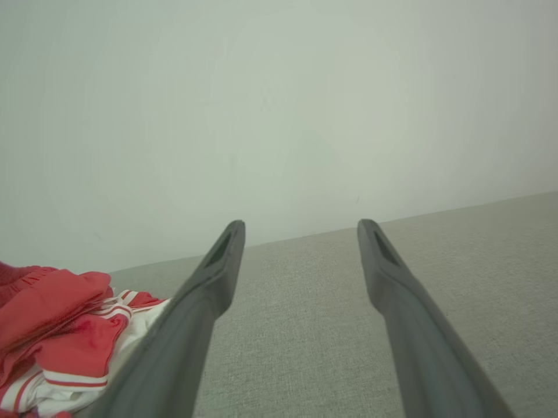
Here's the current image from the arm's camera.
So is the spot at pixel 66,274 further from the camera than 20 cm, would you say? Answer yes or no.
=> yes
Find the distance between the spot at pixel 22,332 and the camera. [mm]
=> I'd estimate 236 mm.
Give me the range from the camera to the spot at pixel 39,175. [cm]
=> Roughly 61.5 cm.
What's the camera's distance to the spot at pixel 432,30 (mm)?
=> 576 mm from the camera.
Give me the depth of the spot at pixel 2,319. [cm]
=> I'd say 23.0 cm.
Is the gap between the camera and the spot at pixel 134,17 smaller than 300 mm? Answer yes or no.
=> no
